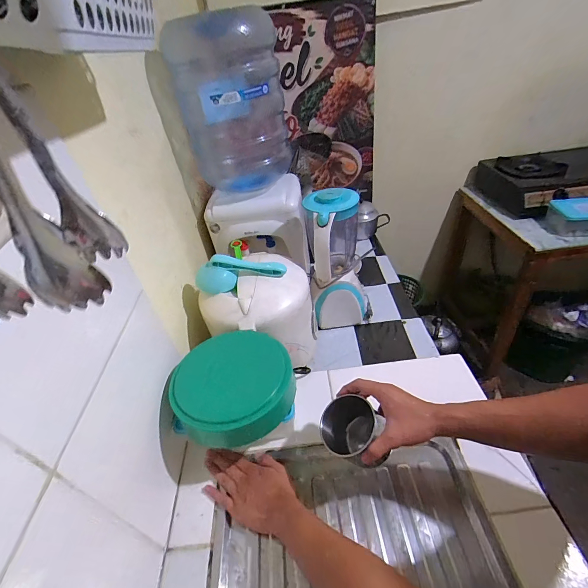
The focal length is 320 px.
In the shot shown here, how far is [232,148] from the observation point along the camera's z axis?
91.1 centimetres

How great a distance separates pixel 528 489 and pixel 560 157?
1.475m

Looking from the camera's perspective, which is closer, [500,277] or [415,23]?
[415,23]

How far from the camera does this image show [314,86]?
1.110 m

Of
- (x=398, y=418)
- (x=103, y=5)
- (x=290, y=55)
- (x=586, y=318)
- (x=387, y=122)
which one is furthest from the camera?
(x=586, y=318)

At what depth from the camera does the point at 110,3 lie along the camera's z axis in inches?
12.21

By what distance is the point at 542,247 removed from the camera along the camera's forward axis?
1.116 meters

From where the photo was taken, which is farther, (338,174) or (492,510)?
(338,174)

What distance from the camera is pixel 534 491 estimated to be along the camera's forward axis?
0.499m

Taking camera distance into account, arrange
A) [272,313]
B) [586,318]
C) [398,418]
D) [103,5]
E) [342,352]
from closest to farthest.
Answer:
[103,5] → [398,418] → [272,313] → [342,352] → [586,318]

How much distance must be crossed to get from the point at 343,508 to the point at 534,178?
1.412m

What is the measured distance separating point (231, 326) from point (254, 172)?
0.439 metres

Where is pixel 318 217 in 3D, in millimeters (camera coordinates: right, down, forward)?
(54, -170, 708)

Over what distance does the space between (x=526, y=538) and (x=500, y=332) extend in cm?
130.6

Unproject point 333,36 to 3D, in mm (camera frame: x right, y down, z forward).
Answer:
(129, -834, 1030)

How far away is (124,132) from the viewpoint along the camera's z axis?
59.2 cm

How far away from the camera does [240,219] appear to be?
0.887m

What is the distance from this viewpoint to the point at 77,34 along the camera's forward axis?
0.265m

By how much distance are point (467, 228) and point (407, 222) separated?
1.131 ft

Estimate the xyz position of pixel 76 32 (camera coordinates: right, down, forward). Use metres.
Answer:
(-0.180, -0.217, 0.263)

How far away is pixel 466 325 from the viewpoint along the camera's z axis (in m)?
1.624

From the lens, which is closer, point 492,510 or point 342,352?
point 492,510

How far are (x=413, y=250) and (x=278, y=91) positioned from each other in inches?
52.39
